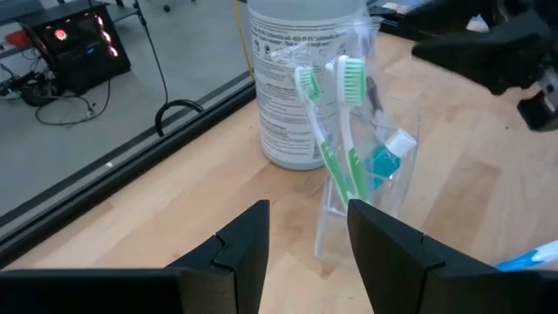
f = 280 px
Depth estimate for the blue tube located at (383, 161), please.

280 mm.

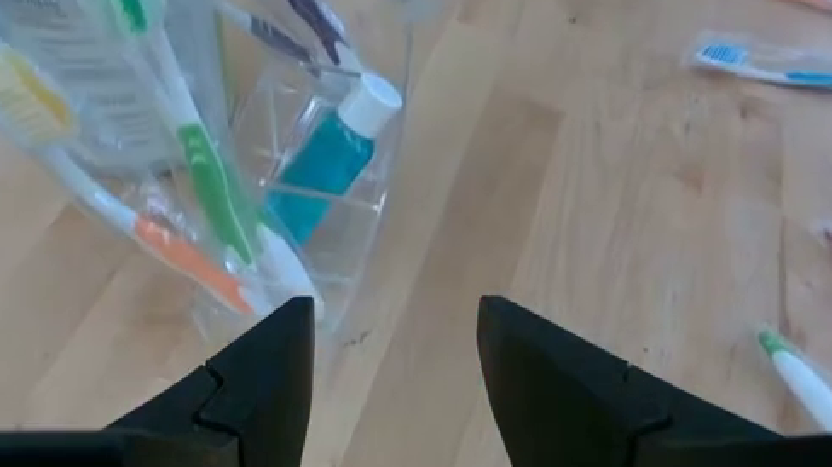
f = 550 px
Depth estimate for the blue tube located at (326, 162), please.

256 mm.

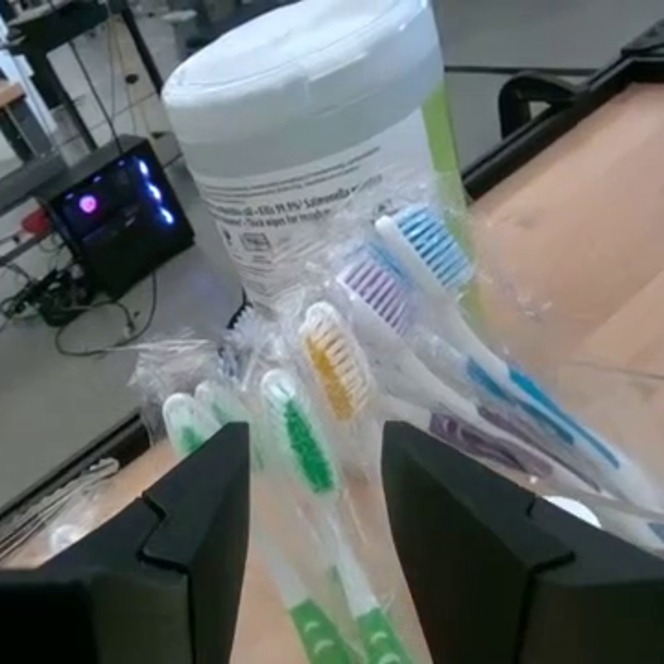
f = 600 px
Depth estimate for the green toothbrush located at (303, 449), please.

140 mm.

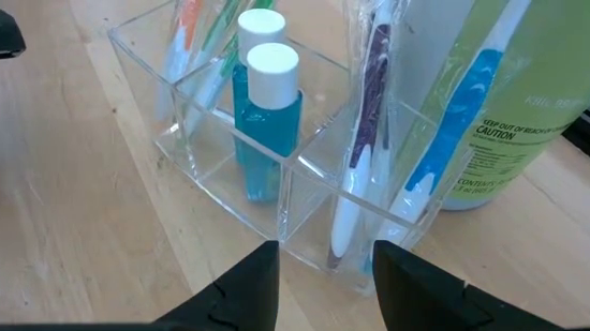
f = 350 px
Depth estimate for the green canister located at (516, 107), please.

151 mm.

